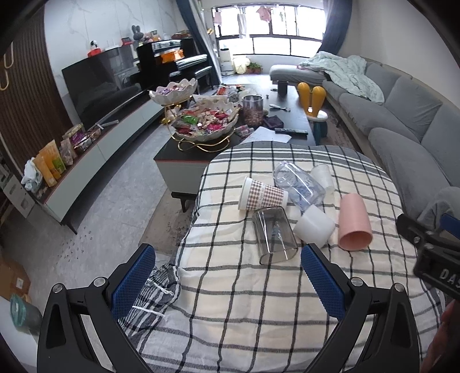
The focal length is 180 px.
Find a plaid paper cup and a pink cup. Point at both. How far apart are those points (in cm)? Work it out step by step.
Plaid paper cup: at (256, 196), depth: about 33.4 cm
Pink cup: at (355, 231), depth: about 24.5 cm
Difference across the image: about 17.9 cm
Depth difference = 33.4 - 24.5 = 8.9 cm
Distance = sqrt(difference across the image^2 + depth difference^2) = sqrt(17.9^2 + 8.9^2) = 20.0 cm
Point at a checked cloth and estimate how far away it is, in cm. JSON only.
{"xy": [238, 315], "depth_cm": 24.0}
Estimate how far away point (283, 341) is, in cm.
19.8
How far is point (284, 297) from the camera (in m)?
0.25
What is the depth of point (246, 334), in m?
0.22
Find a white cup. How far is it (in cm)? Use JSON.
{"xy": [315, 227], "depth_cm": 27.6}
